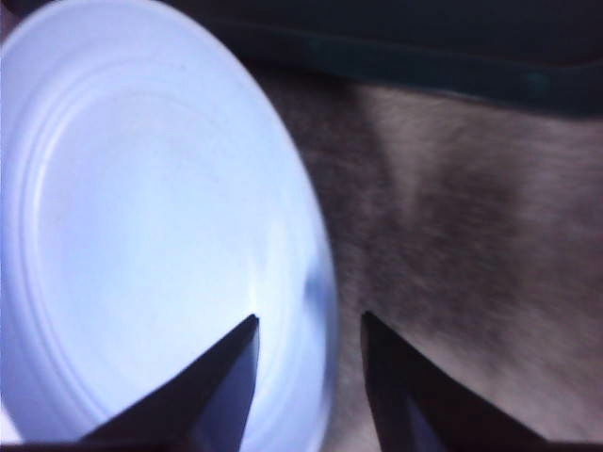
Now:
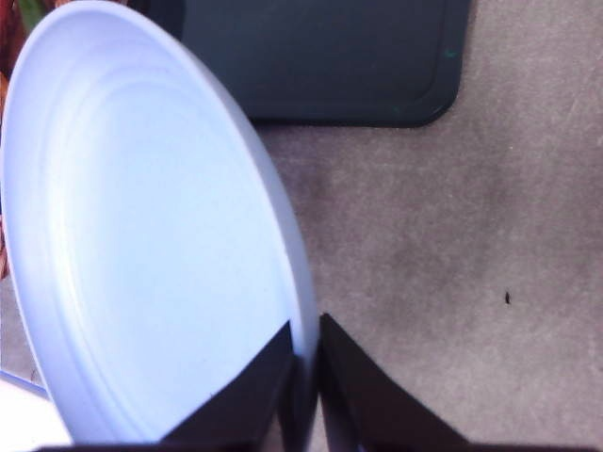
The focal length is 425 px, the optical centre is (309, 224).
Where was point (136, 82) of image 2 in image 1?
out of view
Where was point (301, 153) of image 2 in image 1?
[308, 139]
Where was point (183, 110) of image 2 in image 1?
out of view
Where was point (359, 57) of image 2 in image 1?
out of view
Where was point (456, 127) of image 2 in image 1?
out of view
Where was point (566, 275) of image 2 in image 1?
out of view
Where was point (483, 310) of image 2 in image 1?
out of view
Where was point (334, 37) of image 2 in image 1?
out of view
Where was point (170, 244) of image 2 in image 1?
out of view
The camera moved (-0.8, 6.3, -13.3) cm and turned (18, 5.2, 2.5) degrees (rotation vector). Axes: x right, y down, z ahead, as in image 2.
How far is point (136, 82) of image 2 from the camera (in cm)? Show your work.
Match in image 1: out of view, so can't triangulate
Estimated depth ≈ 15.2 cm
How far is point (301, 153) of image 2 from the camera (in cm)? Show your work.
Match in image 1: (308, 139)
Lens distortion: small
Without the rotation = (308, 139) rotated by (-18, -5.2, -2.5) degrees = (269, 275)
Shift in y = 275 - 153 = 122 px
Pixels from centre = 275 - 224 = 51 px
Depth = (focal length · move down - pixels from centre · move ahead) / shift = (425 · 6.3 - 51 · (-13.3)) / 122 = (2677.5 - (-678.3)) / 122 = 3355.8 / 122 = 27.5 cm
